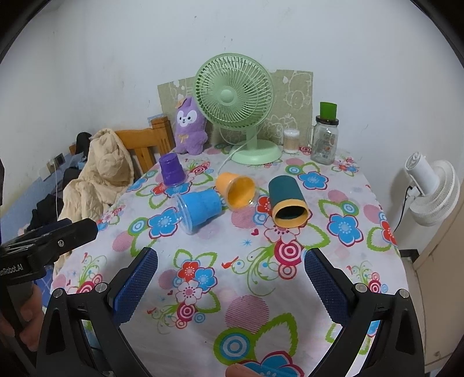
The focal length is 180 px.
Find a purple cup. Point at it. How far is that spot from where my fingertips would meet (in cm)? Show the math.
Where the fingertips would meet: pixel (231, 247), depth ≈ 12.9 cm
Purple cup: pixel (173, 173), depth ≈ 45.7 cm
Ahead = object depth - fingertip depth = 45.7 - 12.9 = 32.8 cm
Right of the fingertips ≈ -15.4 cm
Down from the fingertips ≈ -10.3 cm
Distance = √(ahead² + right² + down²) = √(32.8² + (-15.4)² + (-10.3)²) = 37.7 cm
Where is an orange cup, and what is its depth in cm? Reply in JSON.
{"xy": [237, 189], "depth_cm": 39.0}
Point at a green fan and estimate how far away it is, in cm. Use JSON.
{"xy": [234, 93], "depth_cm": 37.3}
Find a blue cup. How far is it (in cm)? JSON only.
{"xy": [195, 207], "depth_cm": 31.0}
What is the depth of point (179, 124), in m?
0.596
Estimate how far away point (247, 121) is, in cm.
43.7
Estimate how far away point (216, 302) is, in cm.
22.3
